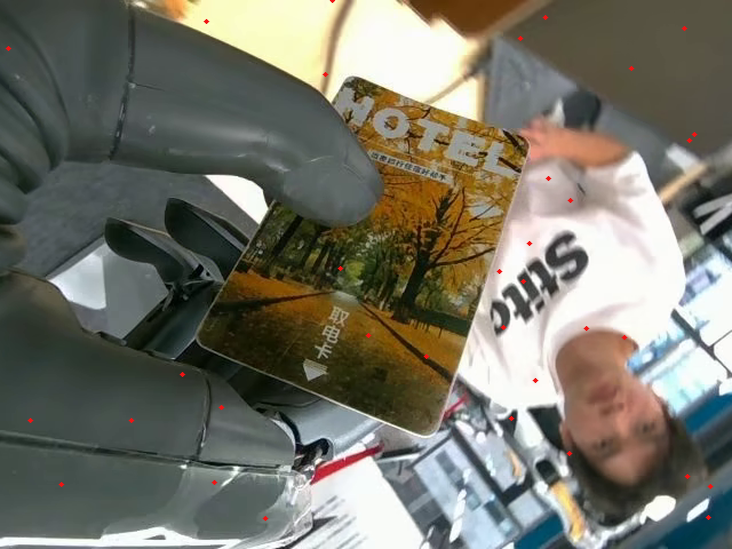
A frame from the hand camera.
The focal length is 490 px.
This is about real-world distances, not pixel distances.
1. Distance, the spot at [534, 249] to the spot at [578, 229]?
Approximately 0.084 meters
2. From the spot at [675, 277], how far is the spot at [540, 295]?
Approximately 0.226 meters
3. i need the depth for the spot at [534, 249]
Approximately 0.923 meters
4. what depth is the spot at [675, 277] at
Approximately 0.855 meters
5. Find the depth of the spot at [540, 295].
Approximately 0.927 meters
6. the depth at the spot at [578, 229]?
Approximately 0.897 meters
